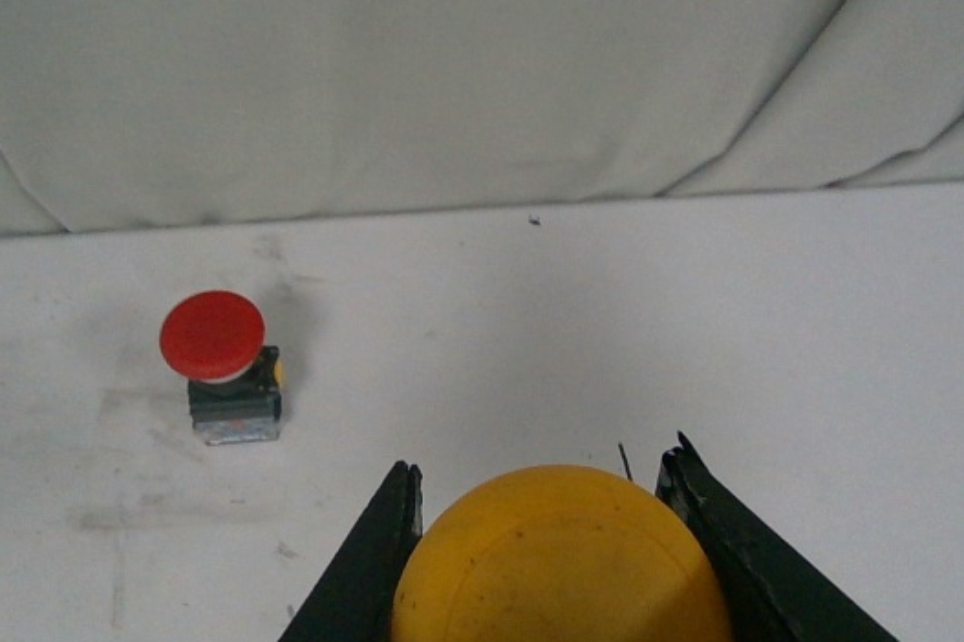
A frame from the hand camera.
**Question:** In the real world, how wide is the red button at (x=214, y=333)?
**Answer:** 3.7 cm.

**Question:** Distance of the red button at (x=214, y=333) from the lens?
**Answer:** 27.0 cm.

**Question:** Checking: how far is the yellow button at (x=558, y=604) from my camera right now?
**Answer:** 6.9 cm.

